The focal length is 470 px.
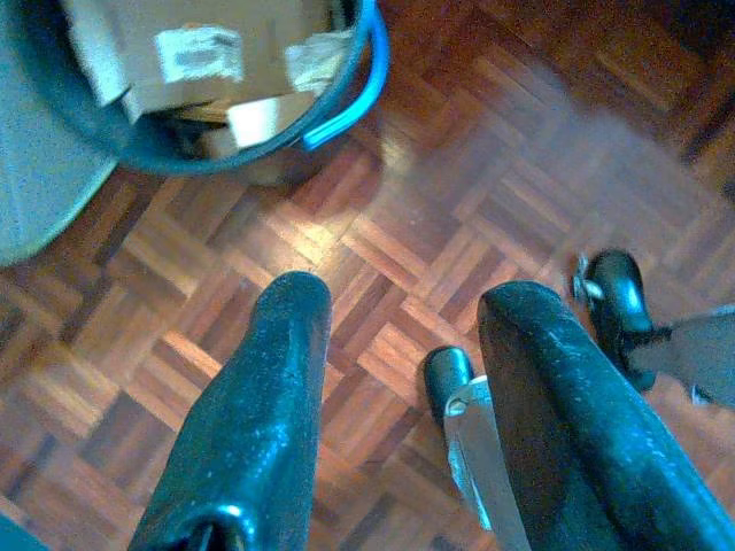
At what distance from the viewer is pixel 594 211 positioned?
633 millimetres

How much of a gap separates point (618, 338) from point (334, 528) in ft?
1.513

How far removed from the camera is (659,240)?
24.89 inches

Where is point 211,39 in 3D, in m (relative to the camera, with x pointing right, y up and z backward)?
(-0.149, 0.223, -0.438)

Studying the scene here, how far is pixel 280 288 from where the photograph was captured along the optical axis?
0.091 m

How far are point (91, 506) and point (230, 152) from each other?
1.832ft

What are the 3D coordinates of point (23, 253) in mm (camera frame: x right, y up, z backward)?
(-456, 28, -610)

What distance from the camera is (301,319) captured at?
78mm

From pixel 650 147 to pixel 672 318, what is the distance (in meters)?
0.238

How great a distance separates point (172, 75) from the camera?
0.441m

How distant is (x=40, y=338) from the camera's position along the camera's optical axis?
0.650 metres

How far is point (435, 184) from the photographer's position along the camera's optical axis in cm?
63.7

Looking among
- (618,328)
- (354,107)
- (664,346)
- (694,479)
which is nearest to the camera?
(694,479)

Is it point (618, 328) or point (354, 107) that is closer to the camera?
point (354, 107)

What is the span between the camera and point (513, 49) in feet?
2.066

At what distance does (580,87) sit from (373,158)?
11.82 inches

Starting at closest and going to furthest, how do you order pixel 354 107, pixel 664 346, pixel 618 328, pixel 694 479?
pixel 694 479 → pixel 354 107 → pixel 664 346 → pixel 618 328

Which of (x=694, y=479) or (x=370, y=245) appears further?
(x=370, y=245)

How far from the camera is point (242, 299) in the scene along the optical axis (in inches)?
25.40

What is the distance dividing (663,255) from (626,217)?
2.88 inches

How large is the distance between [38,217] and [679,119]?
861mm

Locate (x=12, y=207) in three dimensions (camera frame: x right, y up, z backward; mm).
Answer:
(-435, 82, -563)

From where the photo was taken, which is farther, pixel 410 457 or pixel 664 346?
pixel 410 457
